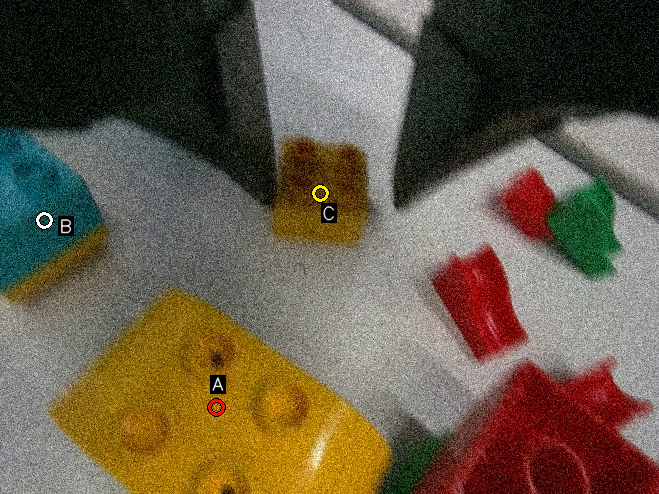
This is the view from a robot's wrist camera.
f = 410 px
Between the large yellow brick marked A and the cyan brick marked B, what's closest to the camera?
Going with the large yellow brick.
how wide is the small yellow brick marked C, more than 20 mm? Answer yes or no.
Yes
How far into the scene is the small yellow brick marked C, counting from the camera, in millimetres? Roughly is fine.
Looks like 136 mm.
